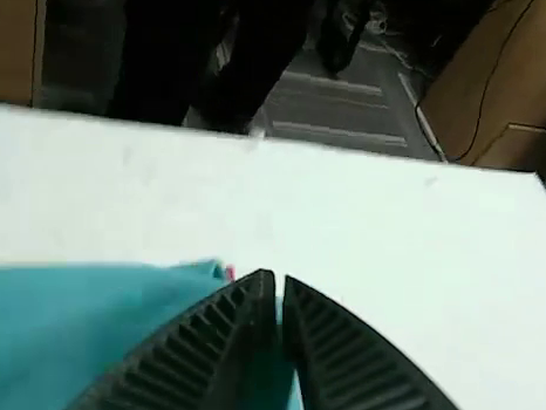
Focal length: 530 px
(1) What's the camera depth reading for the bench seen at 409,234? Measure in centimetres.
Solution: 31.2 cm
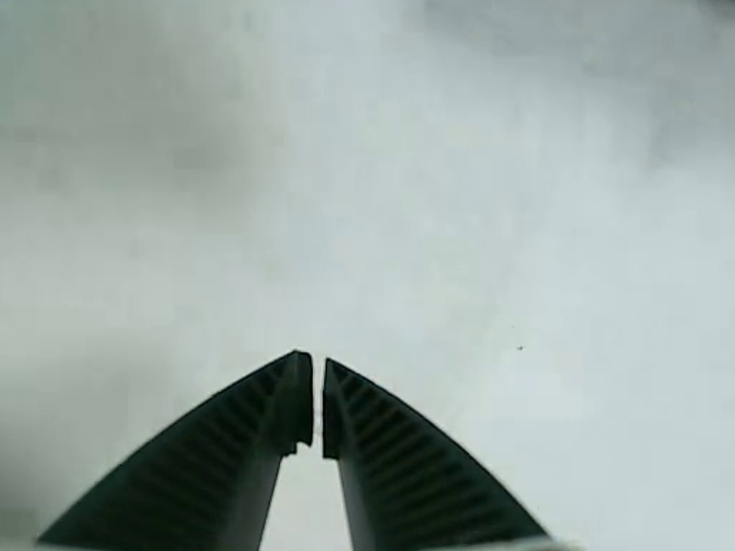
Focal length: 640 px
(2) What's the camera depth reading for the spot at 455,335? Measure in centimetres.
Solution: 18.7 cm
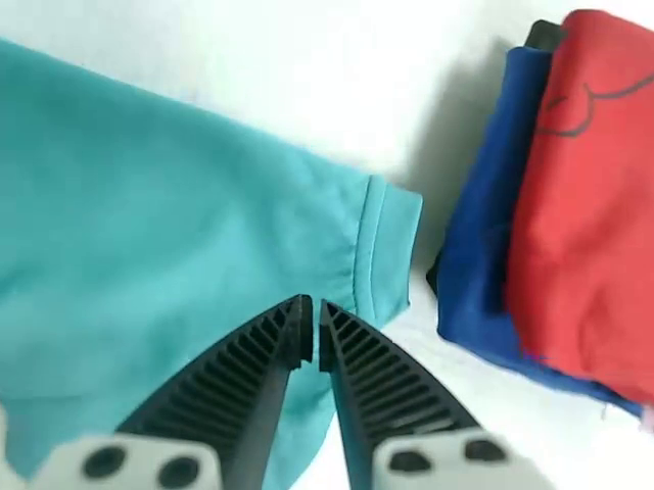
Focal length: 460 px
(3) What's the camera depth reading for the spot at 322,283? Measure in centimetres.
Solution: 22.6 cm
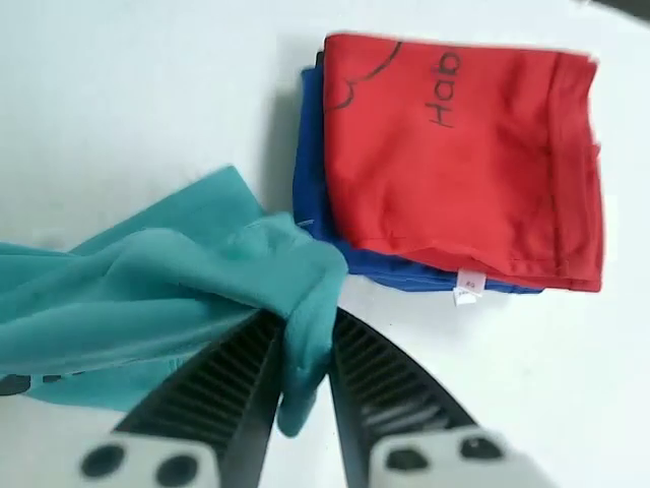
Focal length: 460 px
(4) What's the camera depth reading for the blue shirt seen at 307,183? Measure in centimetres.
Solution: 26.0 cm
